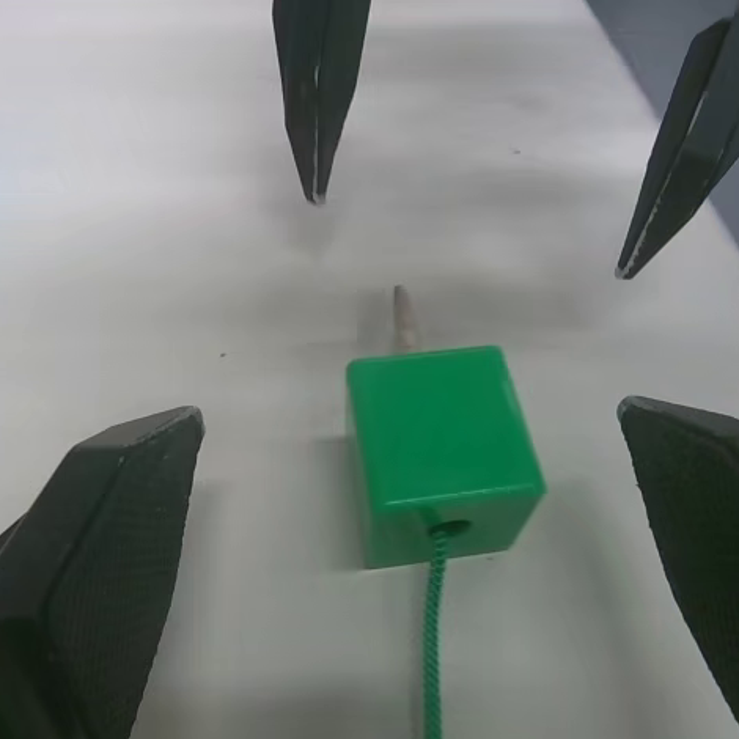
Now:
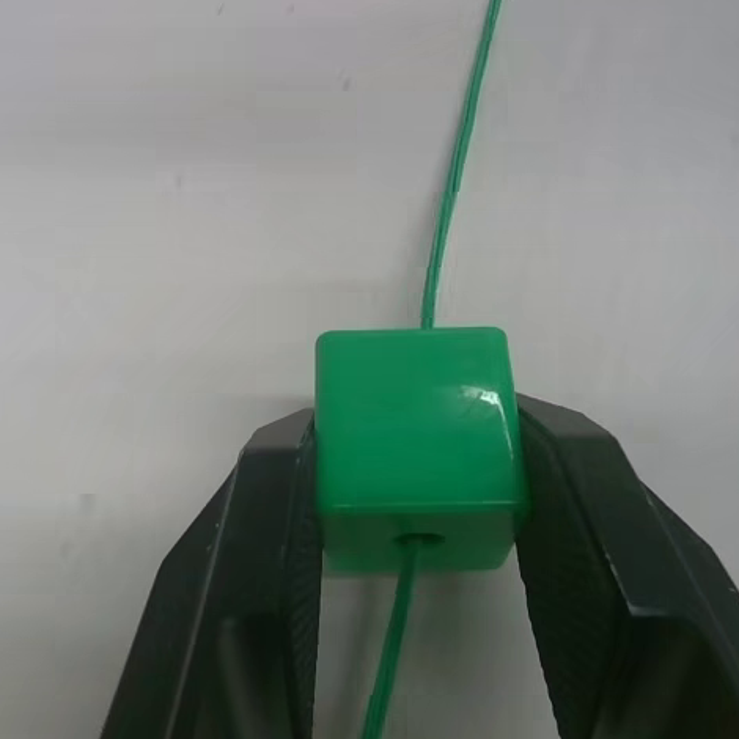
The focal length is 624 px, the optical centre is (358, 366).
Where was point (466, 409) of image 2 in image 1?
moved
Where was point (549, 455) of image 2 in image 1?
on the gripper
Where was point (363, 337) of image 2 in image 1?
moved
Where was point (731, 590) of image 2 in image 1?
on the gripper
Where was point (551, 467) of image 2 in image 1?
on the gripper
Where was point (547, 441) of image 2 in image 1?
on the gripper
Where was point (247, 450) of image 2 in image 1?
on the gripper
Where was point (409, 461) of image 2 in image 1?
moved
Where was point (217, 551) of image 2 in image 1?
on the gripper
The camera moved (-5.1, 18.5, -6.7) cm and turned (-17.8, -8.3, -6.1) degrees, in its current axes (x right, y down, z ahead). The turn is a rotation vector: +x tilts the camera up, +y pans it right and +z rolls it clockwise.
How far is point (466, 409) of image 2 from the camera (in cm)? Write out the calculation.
Match in image 1: it moved, so can't triangulate
Depth by eye ≈ 8.2 cm
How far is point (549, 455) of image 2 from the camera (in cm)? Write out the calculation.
Match in image 1: it moves with the camera, so can't triangulate
Depth by eye ≈ 7.4 cm
